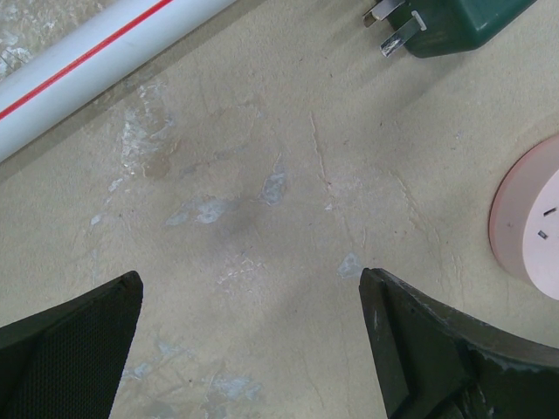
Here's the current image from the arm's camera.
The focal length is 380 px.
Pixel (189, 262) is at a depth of 21.3 cm.
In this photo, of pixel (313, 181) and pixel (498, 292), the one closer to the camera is pixel (313, 181).
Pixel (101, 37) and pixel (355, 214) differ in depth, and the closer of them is pixel (101, 37).
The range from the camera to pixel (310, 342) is 24.1 cm.
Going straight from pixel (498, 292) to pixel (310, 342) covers 13.2 cm.
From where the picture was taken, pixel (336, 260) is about 22.6 cm away.
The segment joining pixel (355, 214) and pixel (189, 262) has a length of 9.9 cm.
